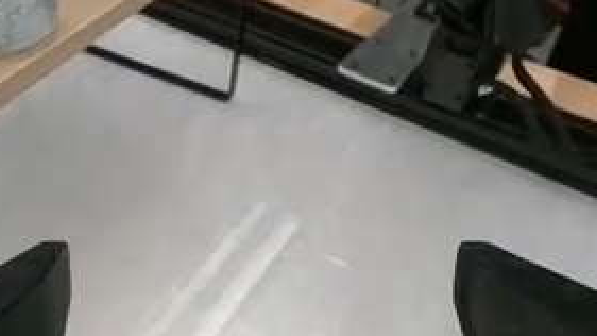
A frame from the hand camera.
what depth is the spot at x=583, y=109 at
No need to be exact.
0.61 m.
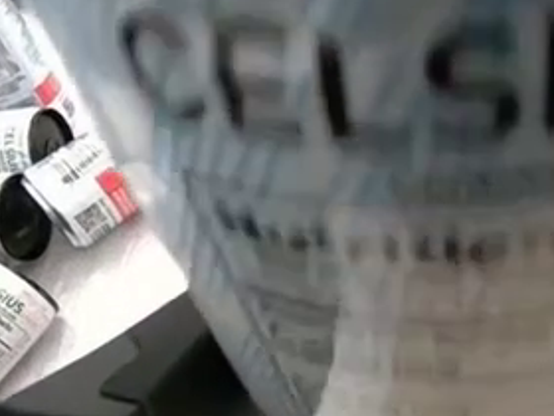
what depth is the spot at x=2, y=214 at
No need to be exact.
0.40 m.
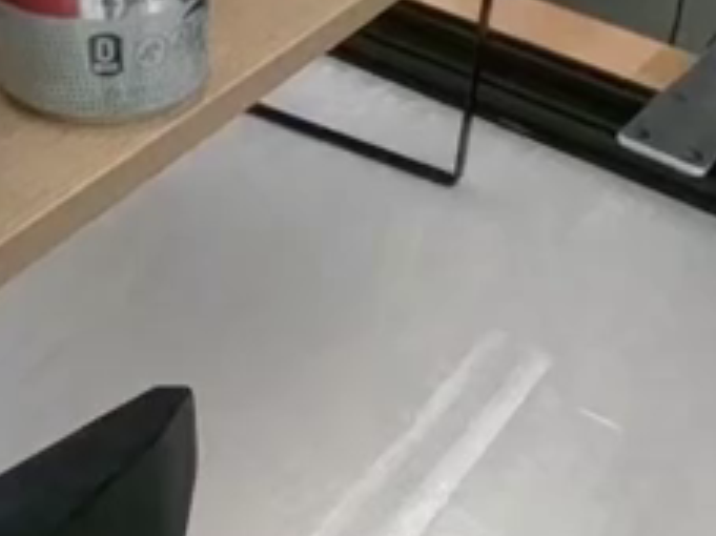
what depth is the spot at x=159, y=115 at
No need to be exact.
0.27 m.
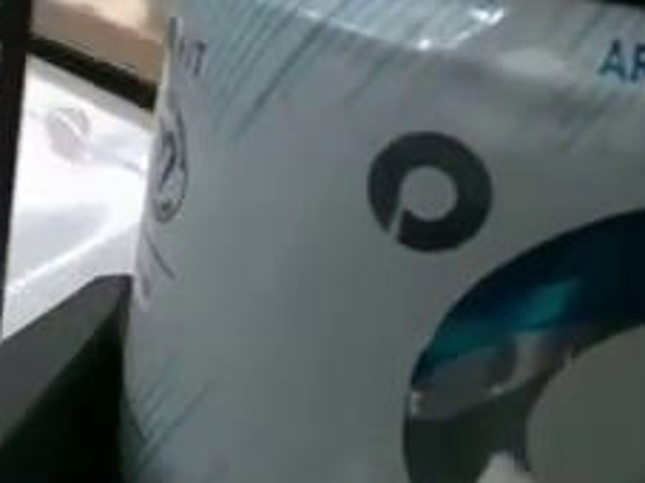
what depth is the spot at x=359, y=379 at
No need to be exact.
0.07 m.
